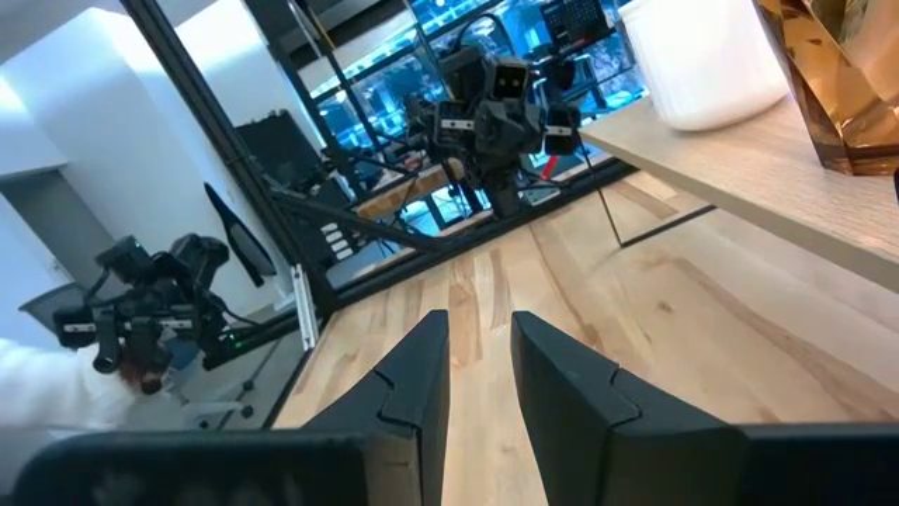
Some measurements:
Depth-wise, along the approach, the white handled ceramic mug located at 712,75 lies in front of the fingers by 0.183 m.
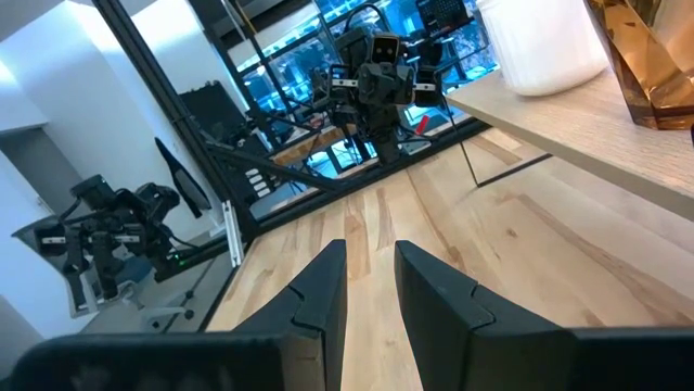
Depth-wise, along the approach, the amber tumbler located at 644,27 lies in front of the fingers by 0.087 m.
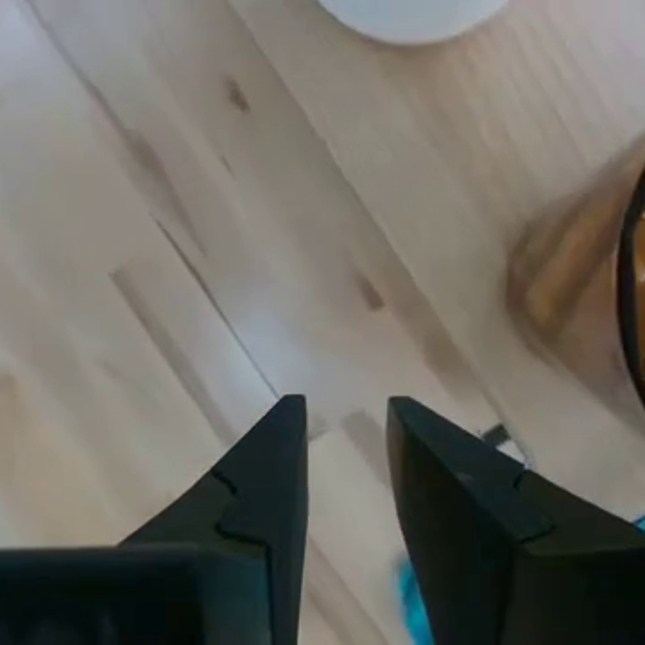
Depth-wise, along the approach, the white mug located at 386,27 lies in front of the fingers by 0.128 m.
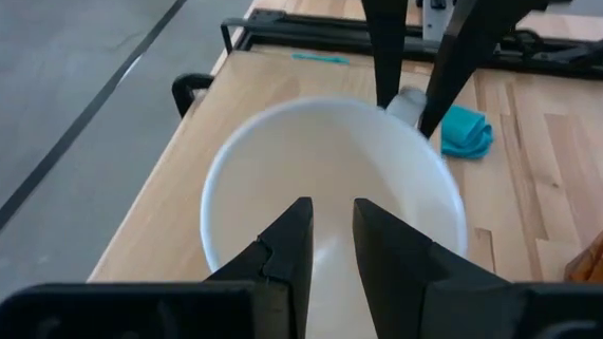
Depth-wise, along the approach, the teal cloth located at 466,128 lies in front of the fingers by 0.309 m.
